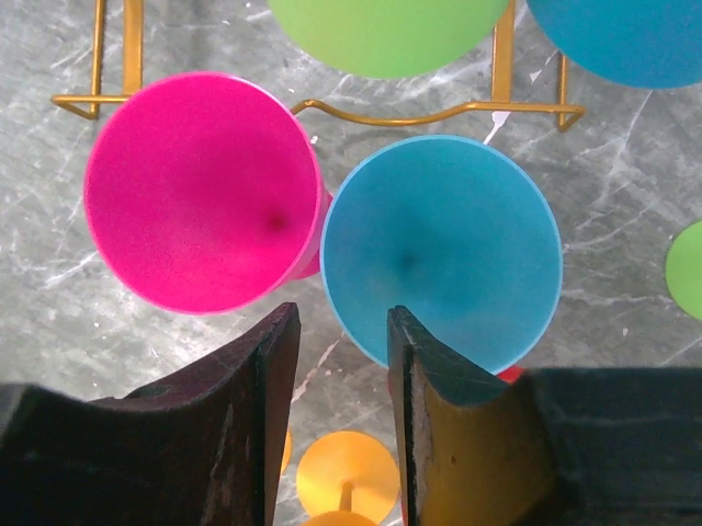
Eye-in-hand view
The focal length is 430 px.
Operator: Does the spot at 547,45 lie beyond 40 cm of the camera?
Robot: no
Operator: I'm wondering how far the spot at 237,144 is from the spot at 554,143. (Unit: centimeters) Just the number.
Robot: 22.6
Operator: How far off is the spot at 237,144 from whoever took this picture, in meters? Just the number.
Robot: 0.195
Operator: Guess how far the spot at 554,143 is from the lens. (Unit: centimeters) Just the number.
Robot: 30.6
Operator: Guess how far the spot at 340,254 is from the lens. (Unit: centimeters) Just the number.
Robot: 16.3
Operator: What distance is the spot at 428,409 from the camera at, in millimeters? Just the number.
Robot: 70
